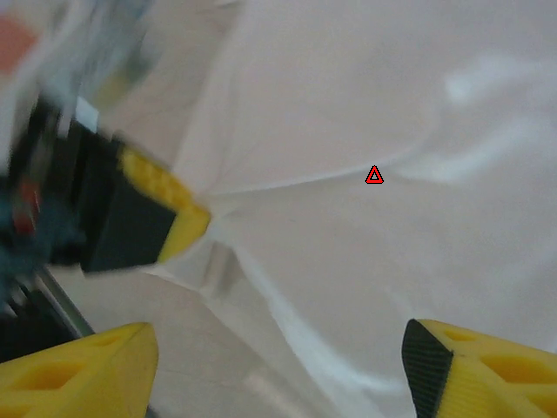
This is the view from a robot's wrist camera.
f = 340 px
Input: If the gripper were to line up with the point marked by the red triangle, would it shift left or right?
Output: right
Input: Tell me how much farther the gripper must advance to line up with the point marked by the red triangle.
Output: 20.5 cm
